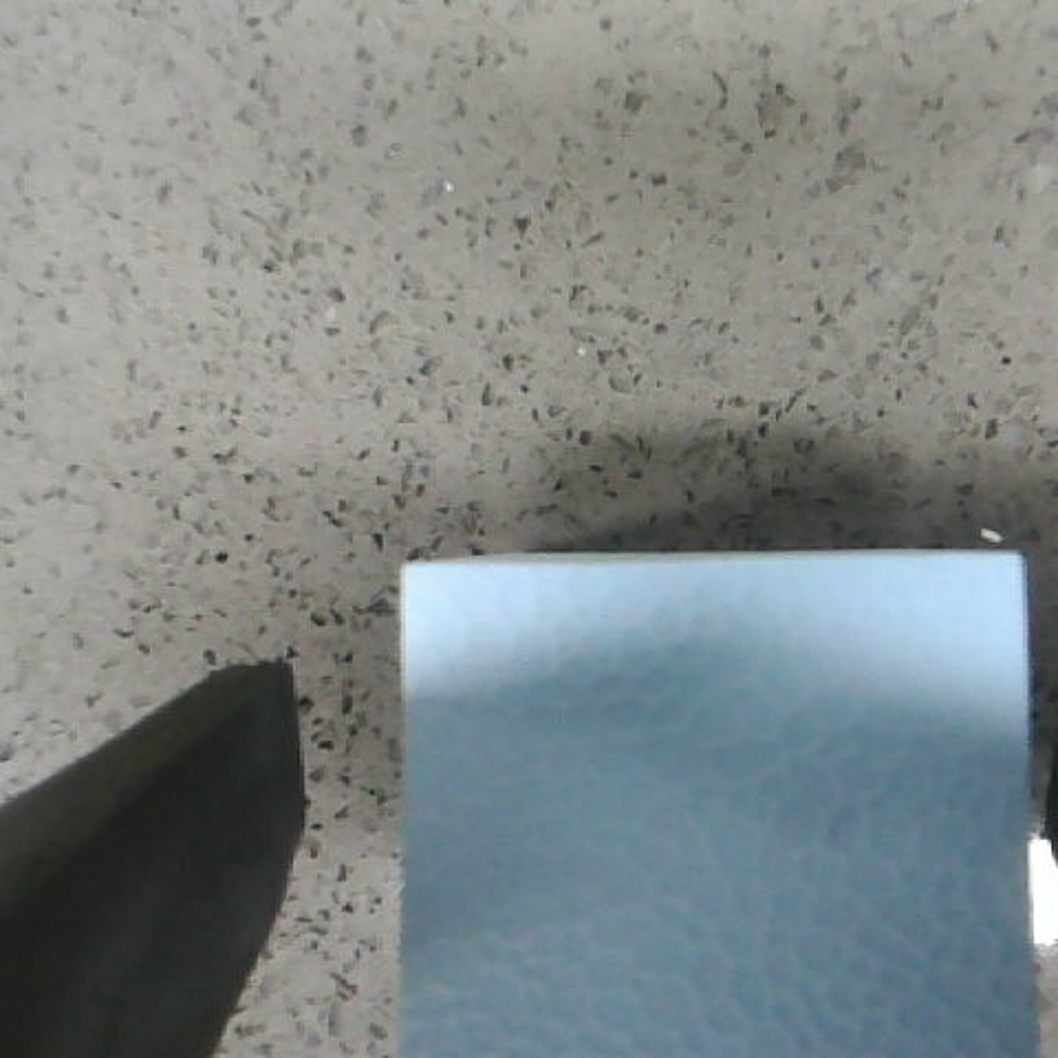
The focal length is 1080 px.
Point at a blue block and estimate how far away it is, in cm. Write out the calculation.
Location: (717, 787)
Edge pixels: (406, 804), (1028, 804)
Apparent size = 1028 − 406 = 622 px
Real size ≈ 5.9 cm
Depth = focal length × real size / apparent size = 1080 × 5.9 / 622 = 10.2 cm
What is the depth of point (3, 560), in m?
0.171
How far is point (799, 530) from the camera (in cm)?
16.5
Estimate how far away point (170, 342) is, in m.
0.172
